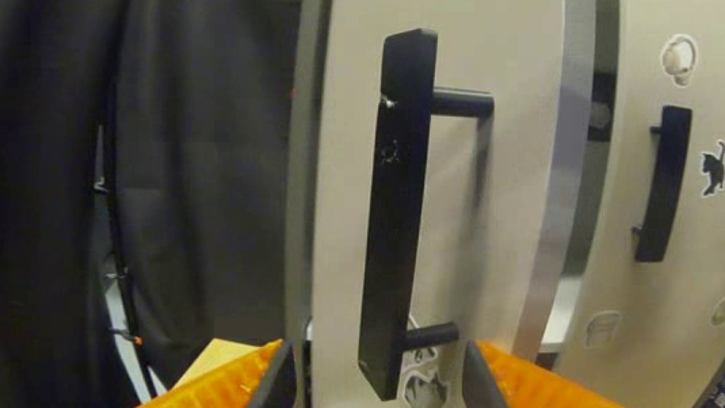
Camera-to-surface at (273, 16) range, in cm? 61.1
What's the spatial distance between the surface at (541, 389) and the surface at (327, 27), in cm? 31.6
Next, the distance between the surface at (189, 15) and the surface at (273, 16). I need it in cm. 14.6
